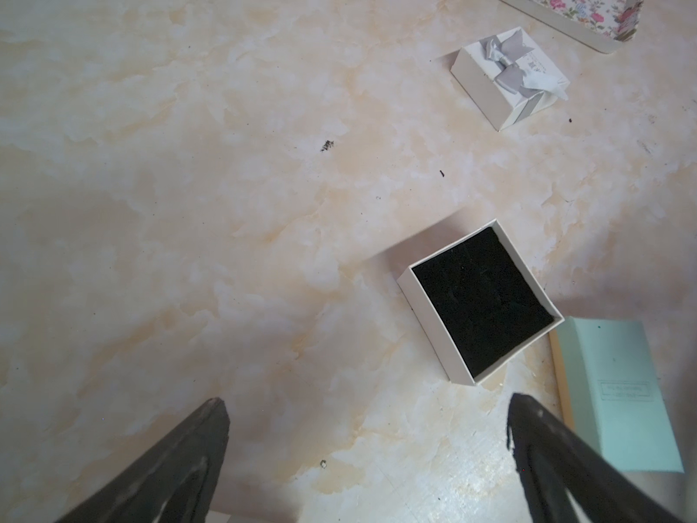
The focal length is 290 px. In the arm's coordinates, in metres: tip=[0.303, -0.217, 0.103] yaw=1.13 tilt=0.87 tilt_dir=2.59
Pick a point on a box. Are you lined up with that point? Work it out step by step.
Box: at (482, 306)
Where the gripper would land if lowered vertically: (346, 398)
Error right in the image ≈ 0.084 m
Error up in the image ≈ 0.050 m
Image right, in the arm's axes = (cos(yaw), sin(yaw)) = (cos(1.13), sin(1.13)) = (0.427, 0.904)
Image up, in the arm's axes = (-sin(yaw), cos(yaw)) = (-0.904, 0.427)
Move = error right × image right + error up × image up = 0.084 × (0.427, 0.904) + 0.050 × (-0.904, 0.427) = (-0.009, 0.097) m
New position = tip + move = (0.303, -0.217) + (-0.009, 0.097) = (0.294, -0.120) m
Length of the move = √((-0.009)² + 0.097²) = 0.097 m
Lined up (within 0.02 m)? 0.097 ≥ 0.02, so no
